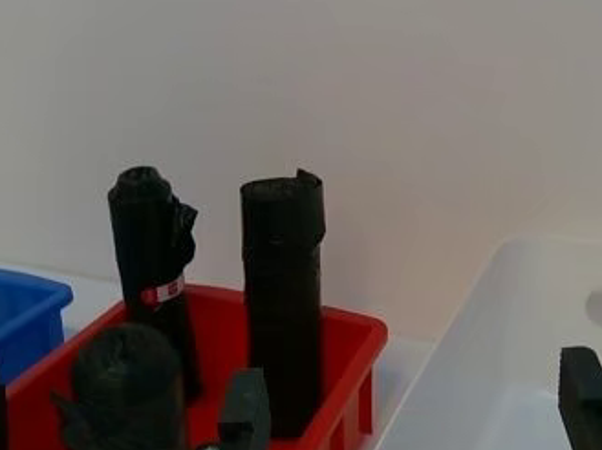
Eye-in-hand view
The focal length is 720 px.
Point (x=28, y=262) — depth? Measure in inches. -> 27.5 inches
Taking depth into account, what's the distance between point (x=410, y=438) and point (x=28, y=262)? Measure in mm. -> 477 millimeters
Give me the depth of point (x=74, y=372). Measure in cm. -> 27.5 centimeters
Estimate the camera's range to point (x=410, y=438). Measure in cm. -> 32.9 centimeters
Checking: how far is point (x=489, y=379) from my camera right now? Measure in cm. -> 45.6 centimeters
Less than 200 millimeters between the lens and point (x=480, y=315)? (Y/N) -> N
